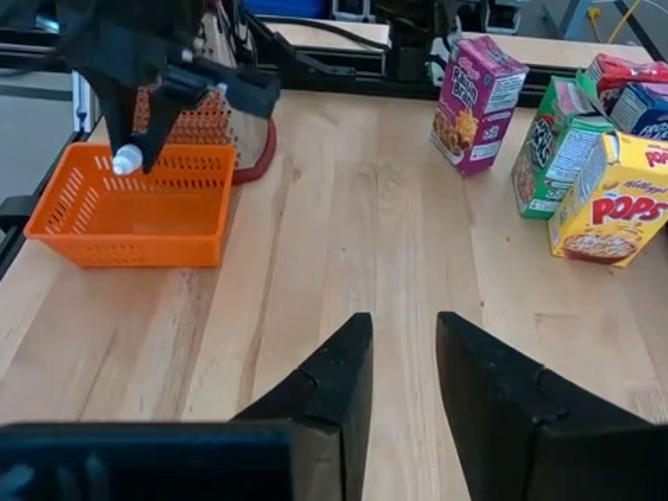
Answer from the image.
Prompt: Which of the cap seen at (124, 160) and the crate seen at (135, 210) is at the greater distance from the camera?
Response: the crate

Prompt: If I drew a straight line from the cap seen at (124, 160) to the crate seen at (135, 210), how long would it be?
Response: 131 mm

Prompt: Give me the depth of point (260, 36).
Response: 536 mm

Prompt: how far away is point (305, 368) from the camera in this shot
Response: 75 mm

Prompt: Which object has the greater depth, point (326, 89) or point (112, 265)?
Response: point (326, 89)

